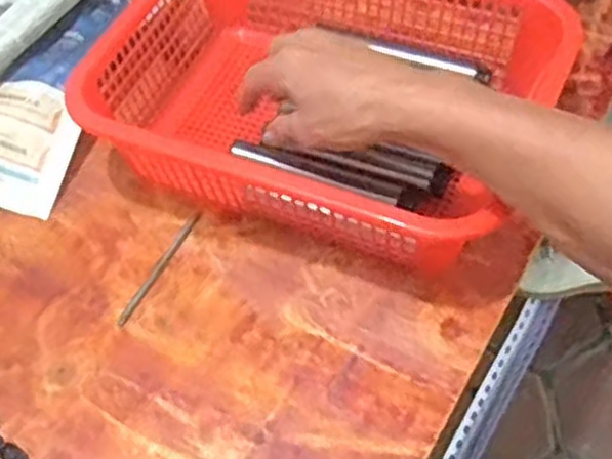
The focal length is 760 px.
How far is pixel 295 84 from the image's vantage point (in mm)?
528

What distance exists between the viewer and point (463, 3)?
2.109ft

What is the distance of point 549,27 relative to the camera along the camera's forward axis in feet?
2.013

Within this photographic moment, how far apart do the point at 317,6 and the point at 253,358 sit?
0.330 m

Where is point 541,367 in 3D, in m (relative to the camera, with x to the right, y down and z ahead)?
(0.358, 0.213, 1.165)

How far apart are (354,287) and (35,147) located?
290 mm

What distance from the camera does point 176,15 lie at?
685 mm

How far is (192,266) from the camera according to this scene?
0.586 meters

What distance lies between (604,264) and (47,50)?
1.628 ft

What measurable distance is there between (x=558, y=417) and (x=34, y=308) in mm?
843

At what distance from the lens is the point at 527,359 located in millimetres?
1164

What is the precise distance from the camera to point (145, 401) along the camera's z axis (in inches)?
20.43

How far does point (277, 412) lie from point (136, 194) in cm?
22.8

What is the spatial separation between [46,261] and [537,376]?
81.8cm

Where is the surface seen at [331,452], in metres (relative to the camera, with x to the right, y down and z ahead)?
(0.017, 0.147, 0.491)

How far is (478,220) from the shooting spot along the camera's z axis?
48.9cm

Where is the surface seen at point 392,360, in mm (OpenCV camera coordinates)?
(60, 93, 532)

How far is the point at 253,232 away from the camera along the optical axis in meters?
0.599
